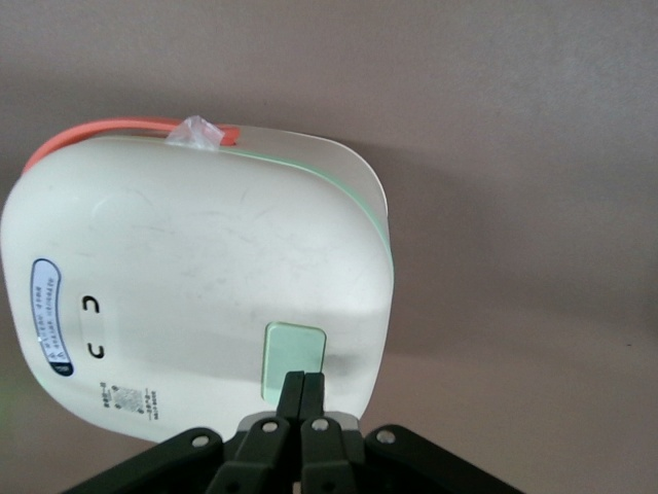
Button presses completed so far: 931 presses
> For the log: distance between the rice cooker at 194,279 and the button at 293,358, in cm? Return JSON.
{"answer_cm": 5.4}
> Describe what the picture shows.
A black gripper is positioned over a rounded white appliance with a pale green button and an orange handle, resting on a plain brownish-grey surface.
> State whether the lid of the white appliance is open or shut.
It looks shut.
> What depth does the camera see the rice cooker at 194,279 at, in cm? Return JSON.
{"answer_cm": 16.4}
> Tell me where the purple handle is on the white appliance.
The handle is orange, not purple; it's along the top edge.
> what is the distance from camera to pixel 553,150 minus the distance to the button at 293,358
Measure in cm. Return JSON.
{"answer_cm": 12.6}
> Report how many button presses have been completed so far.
So far, 931 presses have been completed.
